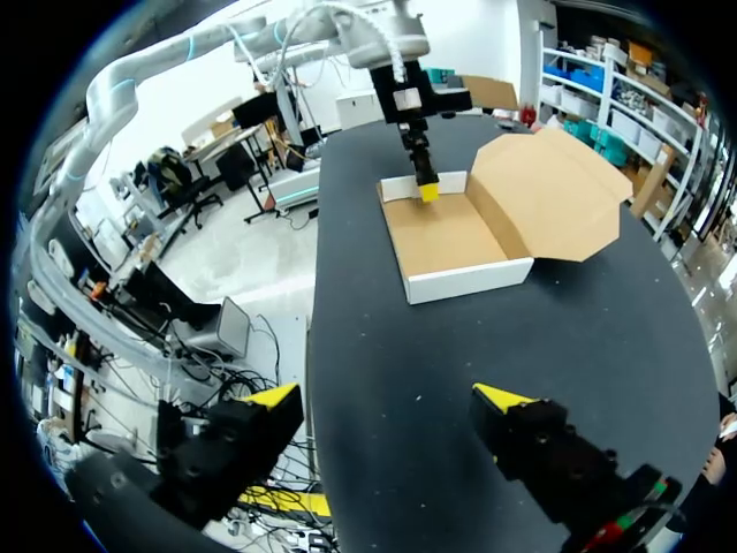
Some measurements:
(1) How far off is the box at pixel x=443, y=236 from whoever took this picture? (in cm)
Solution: 30.9 cm
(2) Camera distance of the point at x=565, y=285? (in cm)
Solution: 24.5 cm
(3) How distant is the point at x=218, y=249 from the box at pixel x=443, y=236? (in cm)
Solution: 207.1 cm
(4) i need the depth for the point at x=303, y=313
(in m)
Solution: 1.079 m
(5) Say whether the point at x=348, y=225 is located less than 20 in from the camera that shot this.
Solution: Yes
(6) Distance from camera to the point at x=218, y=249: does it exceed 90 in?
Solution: No
